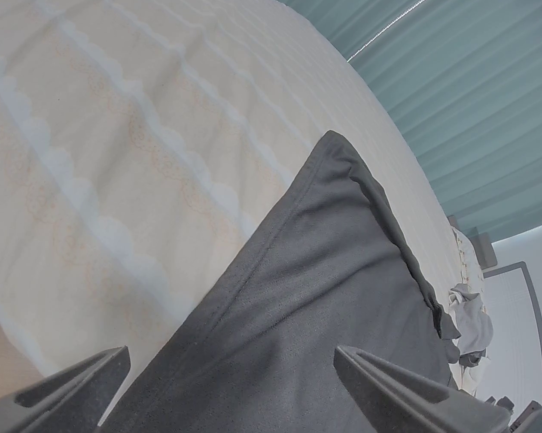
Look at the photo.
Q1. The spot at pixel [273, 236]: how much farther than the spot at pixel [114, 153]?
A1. 57mm.

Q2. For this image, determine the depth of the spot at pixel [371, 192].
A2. 312mm.

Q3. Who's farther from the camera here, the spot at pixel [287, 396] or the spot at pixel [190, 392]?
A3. The spot at pixel [287, 396].

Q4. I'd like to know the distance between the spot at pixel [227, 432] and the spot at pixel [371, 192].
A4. 317mm.

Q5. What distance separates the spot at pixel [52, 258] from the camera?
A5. 74mm.

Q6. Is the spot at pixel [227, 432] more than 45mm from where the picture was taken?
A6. Yes.

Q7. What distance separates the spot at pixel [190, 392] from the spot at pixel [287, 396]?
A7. 70mm.

